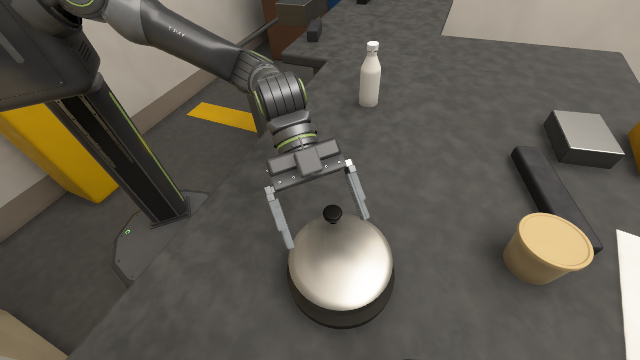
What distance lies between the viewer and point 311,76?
264.1 cm

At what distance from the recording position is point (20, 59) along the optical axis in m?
0.549

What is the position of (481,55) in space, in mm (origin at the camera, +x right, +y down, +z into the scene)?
(630, -486, 1081)

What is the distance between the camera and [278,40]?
2.720m

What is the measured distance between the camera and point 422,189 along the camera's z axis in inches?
25.73

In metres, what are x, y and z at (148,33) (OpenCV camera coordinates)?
(-0.356, -0.304, 0.575)

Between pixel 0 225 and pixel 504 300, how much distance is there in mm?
2348

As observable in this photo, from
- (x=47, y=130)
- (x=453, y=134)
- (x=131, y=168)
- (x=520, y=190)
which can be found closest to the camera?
(x=520, y=190)

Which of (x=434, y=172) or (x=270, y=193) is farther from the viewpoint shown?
(x=434, y=172)

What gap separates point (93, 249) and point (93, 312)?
374 mm

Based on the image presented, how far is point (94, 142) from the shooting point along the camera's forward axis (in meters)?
0.907

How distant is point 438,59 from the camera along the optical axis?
1079 millimetres

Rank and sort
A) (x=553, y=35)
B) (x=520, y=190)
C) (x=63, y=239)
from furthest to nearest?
(x=553, y=35), (x=63, y=239), (x=520, y=190)

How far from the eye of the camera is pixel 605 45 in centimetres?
171.3

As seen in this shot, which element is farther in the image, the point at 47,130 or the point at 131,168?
the point at 47,130

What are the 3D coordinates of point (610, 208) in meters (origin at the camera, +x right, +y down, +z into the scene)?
(0.618, 0.061, 0.589)

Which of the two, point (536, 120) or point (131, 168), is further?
point (131, 168)

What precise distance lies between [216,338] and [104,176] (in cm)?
170.0

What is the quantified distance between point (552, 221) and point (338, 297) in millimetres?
392

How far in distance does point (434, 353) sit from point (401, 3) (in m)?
1.698

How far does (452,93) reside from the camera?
916mm

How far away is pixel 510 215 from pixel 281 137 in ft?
1.710

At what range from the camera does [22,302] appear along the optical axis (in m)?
1.329
